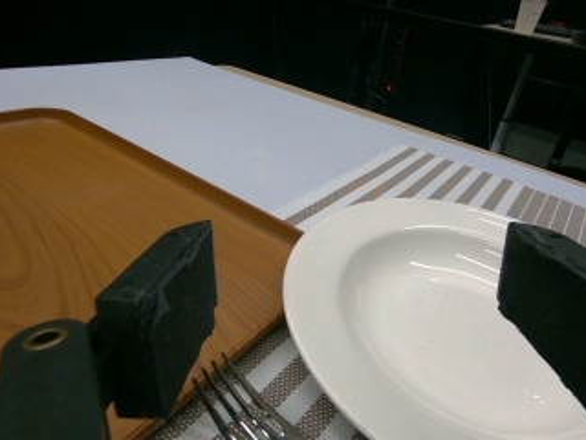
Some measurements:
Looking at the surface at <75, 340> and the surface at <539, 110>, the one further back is the surface at <539, 110>.
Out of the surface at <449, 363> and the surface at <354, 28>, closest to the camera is the surface at <449, 363>.
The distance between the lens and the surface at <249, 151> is 0.42 m.
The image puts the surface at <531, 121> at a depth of 1.55 m.
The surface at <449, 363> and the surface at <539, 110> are 1.69 m apart.
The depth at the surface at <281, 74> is 1.64 m.
